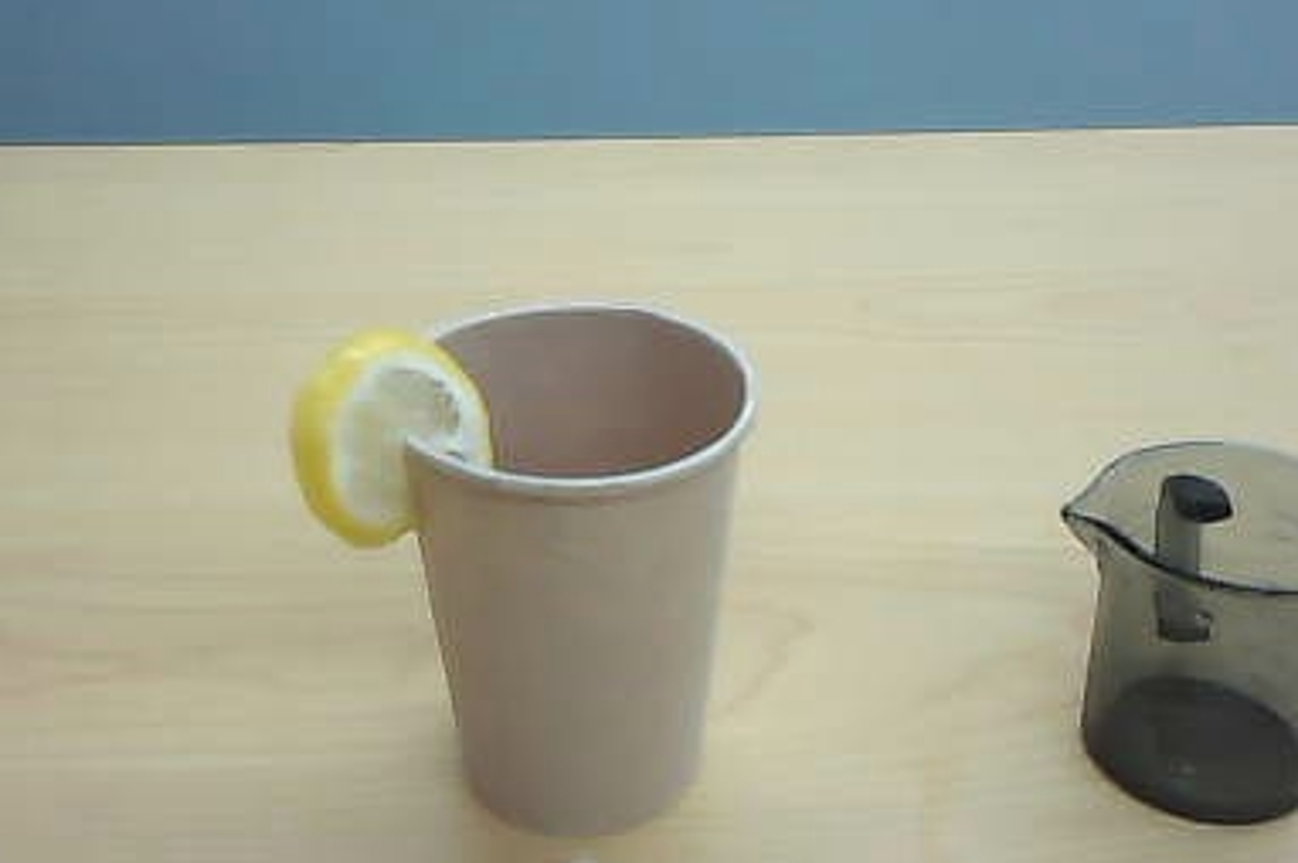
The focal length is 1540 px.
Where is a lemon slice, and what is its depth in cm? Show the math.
Location: (389, 392)
Edge pixels: (305, 495), (459, 367)
Apparent span = √((459 − 305)² + (495 − 367)²) = 200 px
Physical span ≈ 3.9 cm
Distance = focal length × physical span / apparent span = 1540 × 3.9 / 200 = 30.0 cm
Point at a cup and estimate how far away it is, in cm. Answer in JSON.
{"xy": [579, 545], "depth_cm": 27.8}
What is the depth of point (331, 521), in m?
0.28
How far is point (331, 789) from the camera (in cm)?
33.7
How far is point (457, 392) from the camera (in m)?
0.30
